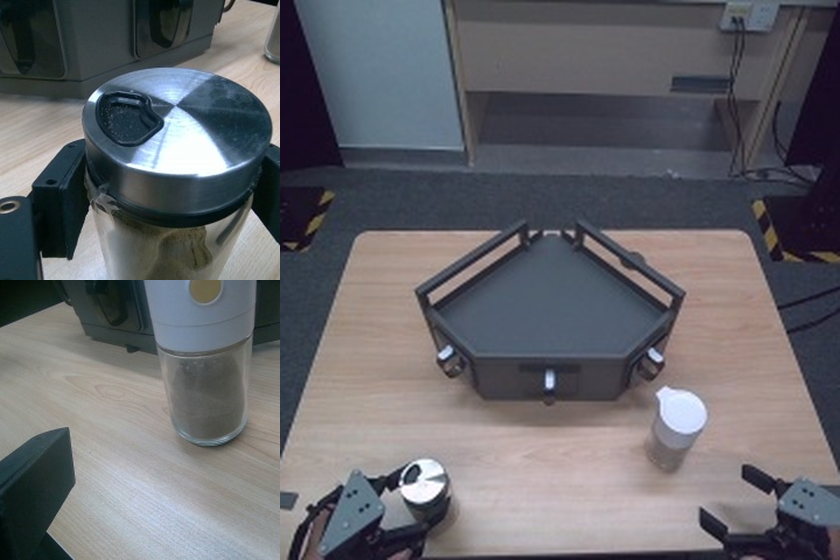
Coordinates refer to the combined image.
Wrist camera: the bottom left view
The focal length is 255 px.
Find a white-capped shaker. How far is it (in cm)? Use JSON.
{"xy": [205, 362], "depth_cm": 14.7}
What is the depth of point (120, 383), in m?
0.296
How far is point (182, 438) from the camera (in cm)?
21.2
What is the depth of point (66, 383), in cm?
31.6
